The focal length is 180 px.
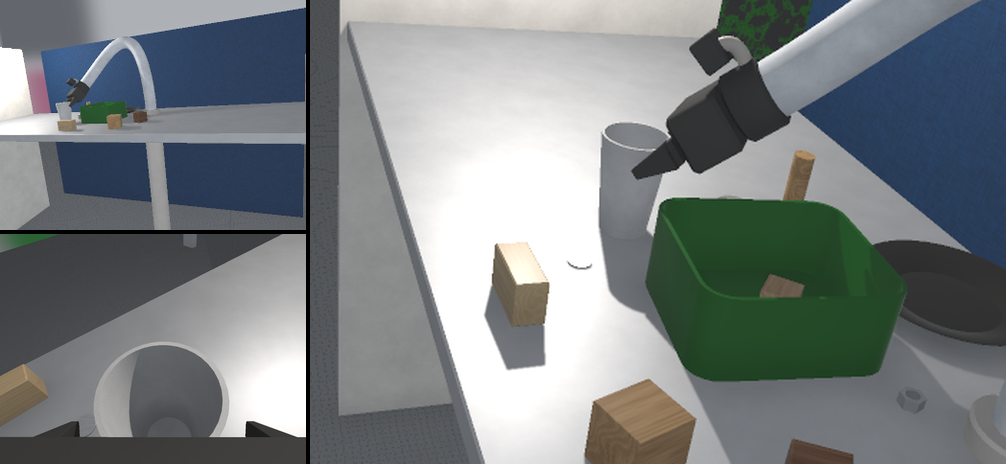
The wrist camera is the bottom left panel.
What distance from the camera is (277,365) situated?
8.08 inches

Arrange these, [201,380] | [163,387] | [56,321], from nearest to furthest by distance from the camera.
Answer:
[201,380], [163,387], [56,321]

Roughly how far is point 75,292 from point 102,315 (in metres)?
0.608

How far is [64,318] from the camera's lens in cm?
160.6

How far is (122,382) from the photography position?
0.117 metres

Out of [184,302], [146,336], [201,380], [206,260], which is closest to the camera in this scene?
[201,380]

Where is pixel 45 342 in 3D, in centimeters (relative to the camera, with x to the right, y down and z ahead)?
(-86.8, -5.6, 142.5)

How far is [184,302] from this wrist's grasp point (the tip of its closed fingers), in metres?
0.248

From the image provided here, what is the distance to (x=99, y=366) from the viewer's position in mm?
237

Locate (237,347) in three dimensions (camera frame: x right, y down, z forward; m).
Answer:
(0.110, -0.002, 0.229)

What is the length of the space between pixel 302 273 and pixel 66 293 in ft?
6.715

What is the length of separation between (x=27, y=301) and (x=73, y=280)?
20.78 inches

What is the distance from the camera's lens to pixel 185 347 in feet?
0.357

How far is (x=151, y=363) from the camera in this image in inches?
4.85

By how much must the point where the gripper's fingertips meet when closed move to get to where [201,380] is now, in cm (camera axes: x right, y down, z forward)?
(2.6, -2.6, 1.1)

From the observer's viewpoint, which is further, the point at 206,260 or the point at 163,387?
the point at 206,260

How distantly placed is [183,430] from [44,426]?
0.487 feet

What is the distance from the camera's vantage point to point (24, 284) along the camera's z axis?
219.9 centimetres

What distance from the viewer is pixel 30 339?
1.468m

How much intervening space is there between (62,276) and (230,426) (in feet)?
8.379

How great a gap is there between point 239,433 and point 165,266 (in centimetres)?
214.7

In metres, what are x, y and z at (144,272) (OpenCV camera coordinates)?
(-0.100, -0.861, 2.000)

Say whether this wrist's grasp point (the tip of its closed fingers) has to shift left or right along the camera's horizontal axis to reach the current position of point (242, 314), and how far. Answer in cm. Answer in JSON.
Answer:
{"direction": "right", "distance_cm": 13.1}

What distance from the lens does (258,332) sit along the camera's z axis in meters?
0.242

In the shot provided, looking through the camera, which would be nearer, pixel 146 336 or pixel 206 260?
pixel 146 336
